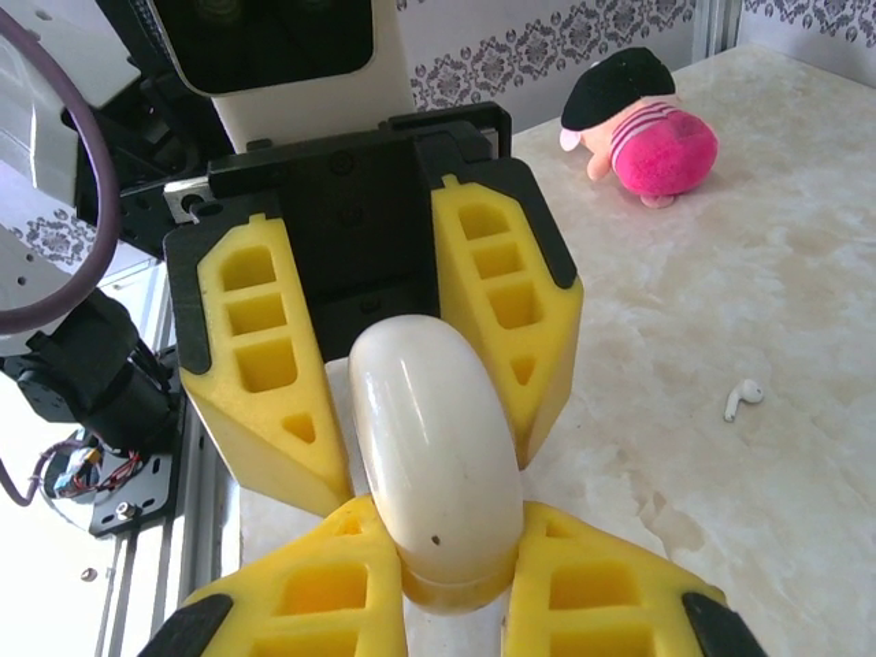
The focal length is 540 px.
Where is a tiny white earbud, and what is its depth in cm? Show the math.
Location: (749, 390)
Edges: (726, 408), (758, 386)
Size in the image = √((758 − 726)² + (408 − 386)²) = 39 px
Real size ≈ 2.6 cm
Distance from the camera = focal length × real size / size in the image = 540 × 2.6 / 39 = 36.0 cm
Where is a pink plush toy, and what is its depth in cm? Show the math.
Location: (622, 112)
Edges: (590, 177), (675, 96)
Size in the image = √((675 − 590)² + (177 − 96)²) = 117 px
Real size ≈ 11.9 cm
Distance from the camera = focal length × real size / size in the image = 540 × 11.9 / 117 = 54.9 cm
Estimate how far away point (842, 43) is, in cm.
56.6
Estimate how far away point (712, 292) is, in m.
0.43
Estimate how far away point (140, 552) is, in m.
0.41
